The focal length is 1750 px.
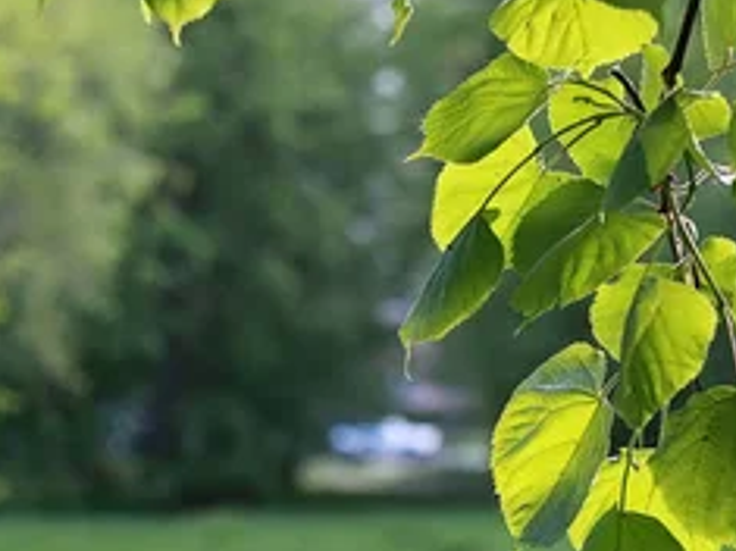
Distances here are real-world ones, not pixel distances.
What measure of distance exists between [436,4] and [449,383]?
5313 mm

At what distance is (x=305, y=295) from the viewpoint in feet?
77.6

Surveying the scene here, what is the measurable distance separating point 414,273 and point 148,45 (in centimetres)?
951

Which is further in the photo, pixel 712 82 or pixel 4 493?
pixel 4 493

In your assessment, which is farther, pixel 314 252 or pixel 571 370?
pixel 314 252

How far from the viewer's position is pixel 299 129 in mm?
23813

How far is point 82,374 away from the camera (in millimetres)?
23108

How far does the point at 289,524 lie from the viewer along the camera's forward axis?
18.9 meters

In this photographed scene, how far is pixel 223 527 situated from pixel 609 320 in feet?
57.6

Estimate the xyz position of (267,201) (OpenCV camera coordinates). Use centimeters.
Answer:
(-132, -96, 2306)

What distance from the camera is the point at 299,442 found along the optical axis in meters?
24.0

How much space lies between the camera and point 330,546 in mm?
16080

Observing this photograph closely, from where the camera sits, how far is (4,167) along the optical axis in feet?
35.0

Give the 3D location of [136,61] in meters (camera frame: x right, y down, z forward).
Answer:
(-1.82, -1.68, 13.75)

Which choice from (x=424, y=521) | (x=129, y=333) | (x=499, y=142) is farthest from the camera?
(x=129, y=333)

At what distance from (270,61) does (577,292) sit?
22402mm

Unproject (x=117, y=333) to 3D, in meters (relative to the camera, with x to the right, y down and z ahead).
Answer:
(-3.19, 0.73, 22.12)

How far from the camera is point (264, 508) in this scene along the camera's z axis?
908 inches

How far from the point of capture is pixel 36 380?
73.1ft

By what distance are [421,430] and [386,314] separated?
517cm

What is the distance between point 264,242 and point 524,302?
22474mm

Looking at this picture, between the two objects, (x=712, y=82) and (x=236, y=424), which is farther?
(x=236, y=424)

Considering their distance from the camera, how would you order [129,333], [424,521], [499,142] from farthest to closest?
[129,333]
[424,521]
[499,142]
